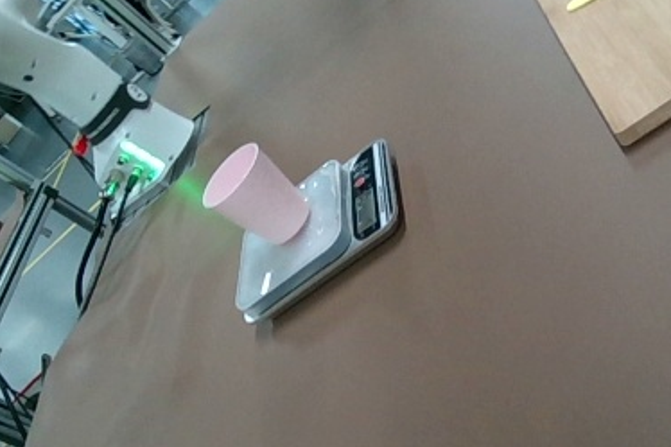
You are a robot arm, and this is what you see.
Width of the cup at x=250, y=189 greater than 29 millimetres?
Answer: Yes
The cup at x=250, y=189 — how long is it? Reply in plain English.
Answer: The true length of the cup at x=250, y=189, not its pixel size, is 10.1 centimetres.
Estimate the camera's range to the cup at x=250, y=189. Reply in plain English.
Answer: The camera sees the cup at x=250, y=189 at a depth of 64.8 centimetres.
